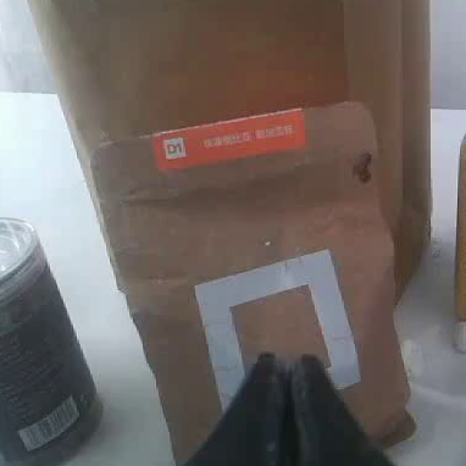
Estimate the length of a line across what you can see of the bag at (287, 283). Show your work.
Actual size ≈ 12.2 cm
Opposite edges: (130, 309), (392, 267)
Apparent size = √((392 - 130)² + (309 - 267)²) = 265 px
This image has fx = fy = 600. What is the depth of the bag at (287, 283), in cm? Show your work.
Distance = focal length × actual size / apparent size = 600 × 12.2 / 265 = 27.6 cm
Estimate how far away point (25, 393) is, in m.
0.31
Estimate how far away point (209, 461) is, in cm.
7.9
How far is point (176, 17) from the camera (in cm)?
30.2
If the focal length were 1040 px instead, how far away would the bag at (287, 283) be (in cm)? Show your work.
Distance = focal length × actual size / apparent size = 1040 × 12.2 / 265 = 47.9 cm
